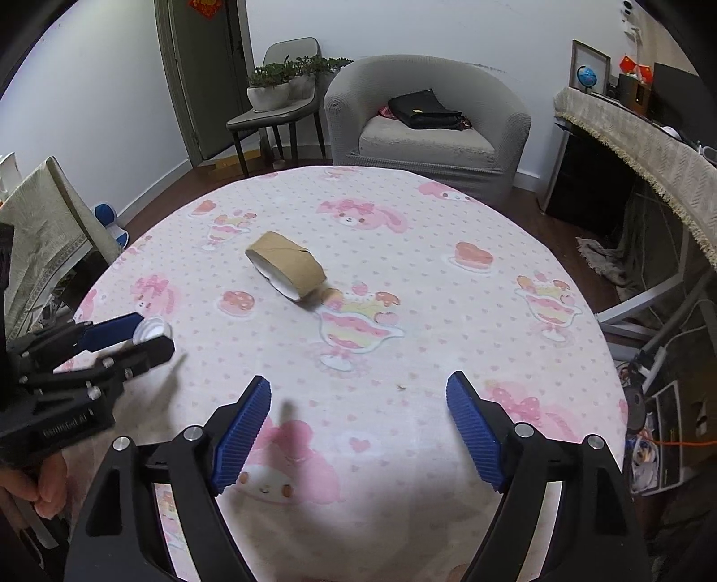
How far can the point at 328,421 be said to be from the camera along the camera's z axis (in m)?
0.13

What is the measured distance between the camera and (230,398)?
134 millimetres

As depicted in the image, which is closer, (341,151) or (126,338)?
(126,338)

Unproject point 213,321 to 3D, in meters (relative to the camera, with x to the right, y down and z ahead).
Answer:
(-0.098, 0.013, 0.168)

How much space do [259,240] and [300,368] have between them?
3.66 inches

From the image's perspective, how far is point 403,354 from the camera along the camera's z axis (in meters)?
0.15

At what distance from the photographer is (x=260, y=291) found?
18.3 centimetres

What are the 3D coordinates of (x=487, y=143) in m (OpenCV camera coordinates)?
(0.472, -0.577, 0.800)

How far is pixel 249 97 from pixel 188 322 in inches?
54.81

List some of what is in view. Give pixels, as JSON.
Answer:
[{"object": "squashed cardboard ring", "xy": [287, 266]}]

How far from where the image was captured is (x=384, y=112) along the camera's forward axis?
3.359 ft

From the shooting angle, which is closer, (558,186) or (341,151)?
(341,151)

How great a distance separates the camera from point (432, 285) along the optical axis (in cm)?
17.7

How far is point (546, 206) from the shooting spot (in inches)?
42.96

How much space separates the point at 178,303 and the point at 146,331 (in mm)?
37

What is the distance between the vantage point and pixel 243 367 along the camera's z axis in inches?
5.76

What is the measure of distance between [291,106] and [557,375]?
1416 mm

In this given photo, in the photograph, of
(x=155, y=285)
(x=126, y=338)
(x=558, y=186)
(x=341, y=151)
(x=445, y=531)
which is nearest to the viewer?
(x=445, y=531)
